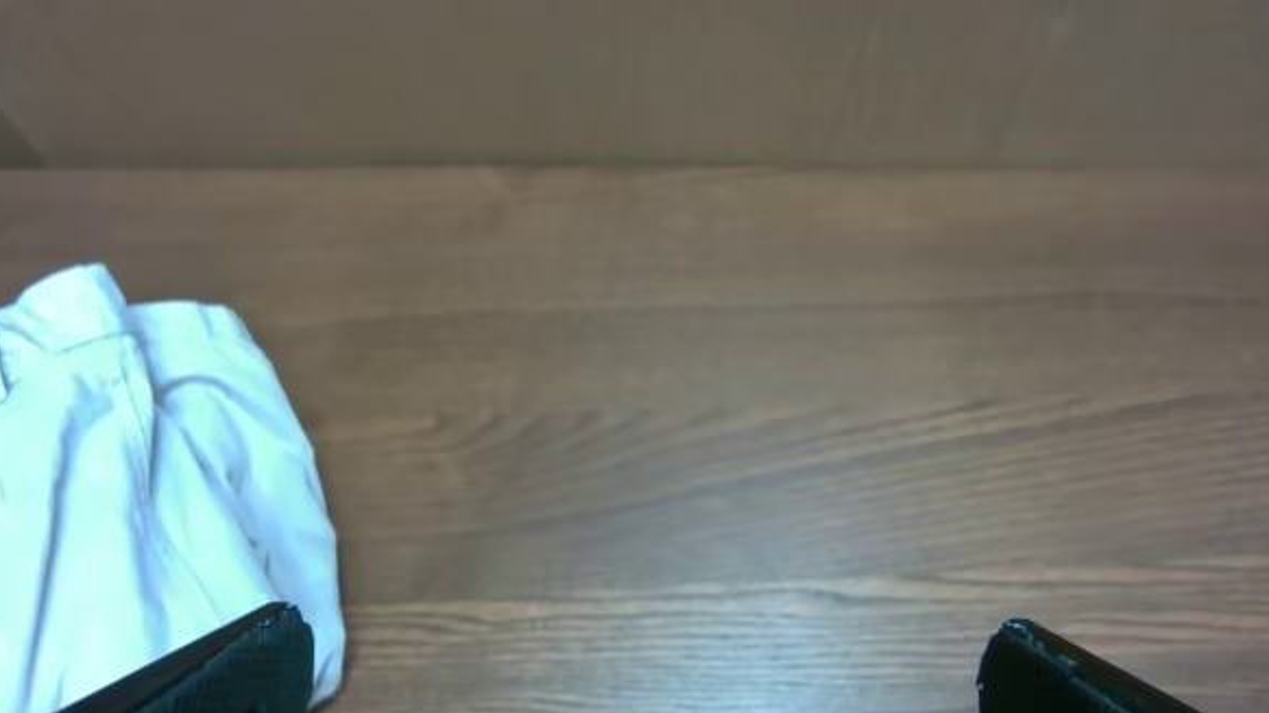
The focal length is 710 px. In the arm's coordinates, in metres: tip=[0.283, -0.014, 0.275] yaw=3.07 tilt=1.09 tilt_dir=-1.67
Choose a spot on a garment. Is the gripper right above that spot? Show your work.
Garment: at (142, 524)
Where the gripper would land: below the image
Error right in the image: about -0.216 m
Error up in the image: about 0.109 m
Image right, in the arm's axes = (cos(yaw), sin(yaw)) = (cos(3.07), sin(3.07)) = (-0.997, 0.072)
Image up, in the arm's axes = (-sin(yaw), cos(yaw)) = (-0.072, -0.997)
Move = error right * image right + error up * image up = -0.216 * (-0.997, 0.072) + 0.109 * (-0.072, -0.997) = (0.208, -0.124) m
New position = tip + move = (0.283, -0.014) + (0.208, -0.124) = (0.491, -0.138) m
Distance to move = sqrt(0.208^2 + (-0.124)^2) = 0.242 m
Lined up (within 0.02 m)? 0.242 >= 0.02, so no
